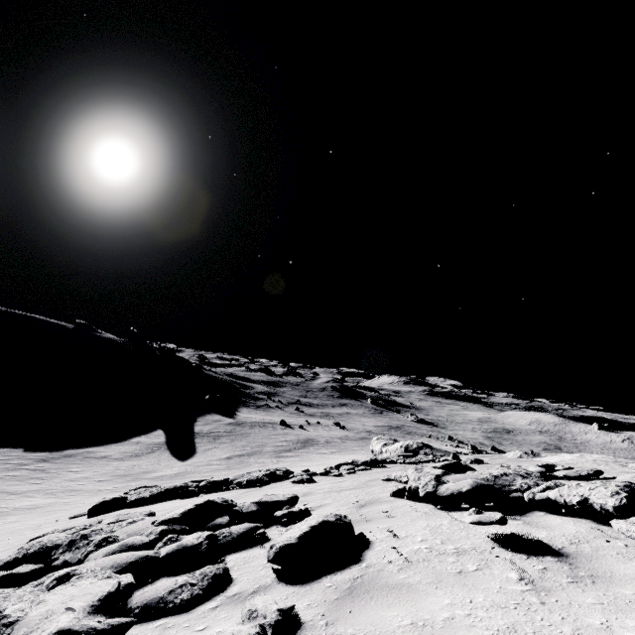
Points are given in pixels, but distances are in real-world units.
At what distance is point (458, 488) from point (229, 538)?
160 inches

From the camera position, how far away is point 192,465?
3588 cm

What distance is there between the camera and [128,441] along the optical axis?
153 feet

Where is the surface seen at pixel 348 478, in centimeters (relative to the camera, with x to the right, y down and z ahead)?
(115, 595, 1171)

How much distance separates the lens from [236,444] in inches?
1843

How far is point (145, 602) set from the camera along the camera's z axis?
3379mm

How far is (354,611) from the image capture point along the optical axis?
2660mm

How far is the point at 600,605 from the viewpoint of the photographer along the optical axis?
241 cm

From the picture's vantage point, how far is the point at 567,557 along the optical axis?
334 centimetres

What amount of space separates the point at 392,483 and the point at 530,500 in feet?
15.0

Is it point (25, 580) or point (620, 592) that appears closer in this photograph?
point (620, 592)

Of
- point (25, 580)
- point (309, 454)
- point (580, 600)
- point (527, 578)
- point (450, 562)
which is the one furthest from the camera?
point (309, 454)

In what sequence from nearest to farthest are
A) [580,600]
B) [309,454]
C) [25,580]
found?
[580,600] → [25,580] → [309,454]

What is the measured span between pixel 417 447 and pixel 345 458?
1422cm

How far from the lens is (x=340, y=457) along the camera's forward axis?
39531mm

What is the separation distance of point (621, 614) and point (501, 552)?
137cm

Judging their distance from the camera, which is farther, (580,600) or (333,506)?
(333,506)

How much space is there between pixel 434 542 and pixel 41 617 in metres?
3.99

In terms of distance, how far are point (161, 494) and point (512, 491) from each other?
500 inches

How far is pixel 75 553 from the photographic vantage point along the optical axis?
5754mm

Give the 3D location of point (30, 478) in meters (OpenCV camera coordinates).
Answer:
(-25.97, 14.58, 28.70)

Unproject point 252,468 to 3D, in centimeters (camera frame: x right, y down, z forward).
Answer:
(-681, 1585, 3325)
